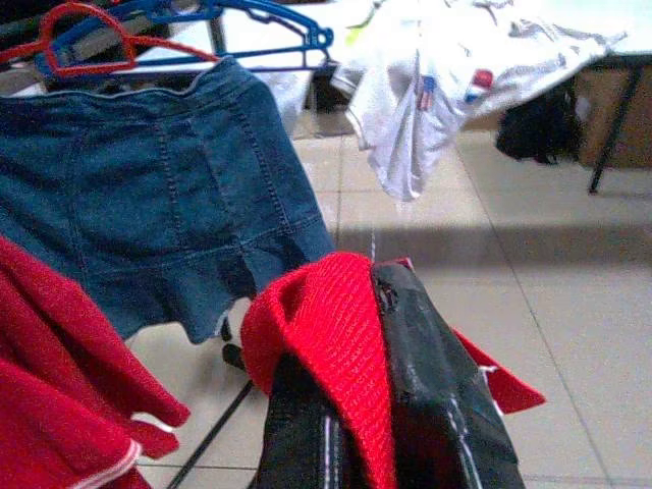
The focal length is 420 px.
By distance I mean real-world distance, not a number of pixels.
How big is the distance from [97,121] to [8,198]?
0.398 feet

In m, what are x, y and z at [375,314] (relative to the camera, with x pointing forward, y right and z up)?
(0.070, 0.008, -0.012)

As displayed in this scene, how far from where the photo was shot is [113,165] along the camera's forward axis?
427mm

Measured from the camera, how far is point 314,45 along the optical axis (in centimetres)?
50.9

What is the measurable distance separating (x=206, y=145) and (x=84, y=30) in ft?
0.571

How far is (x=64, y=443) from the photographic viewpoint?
9.92 inches

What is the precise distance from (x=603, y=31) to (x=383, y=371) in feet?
2.448

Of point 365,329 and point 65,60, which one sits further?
point 65,60

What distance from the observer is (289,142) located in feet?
1.543

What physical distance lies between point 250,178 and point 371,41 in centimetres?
31.8

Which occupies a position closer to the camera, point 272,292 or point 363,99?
point 272,292

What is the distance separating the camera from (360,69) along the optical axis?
0.618 m

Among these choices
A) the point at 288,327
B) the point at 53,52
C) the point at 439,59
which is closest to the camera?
the point at 288,327

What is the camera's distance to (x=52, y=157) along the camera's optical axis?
0.410 metres

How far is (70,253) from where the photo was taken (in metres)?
0.451

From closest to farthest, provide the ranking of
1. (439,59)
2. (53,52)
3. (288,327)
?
1. (288,327)
2. (53,52)
3. (439,59)

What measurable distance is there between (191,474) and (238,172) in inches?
25.58

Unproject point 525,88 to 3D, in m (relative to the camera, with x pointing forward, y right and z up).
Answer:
(0.594, 0.281, 0.226)

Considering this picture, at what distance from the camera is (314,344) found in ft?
0.199

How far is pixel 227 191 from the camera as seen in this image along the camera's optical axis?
1.538 ft

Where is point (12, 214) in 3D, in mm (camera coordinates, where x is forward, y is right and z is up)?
(425, -328, 32)

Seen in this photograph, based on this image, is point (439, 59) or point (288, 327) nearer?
point (288, 327)

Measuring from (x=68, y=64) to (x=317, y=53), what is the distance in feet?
0.938
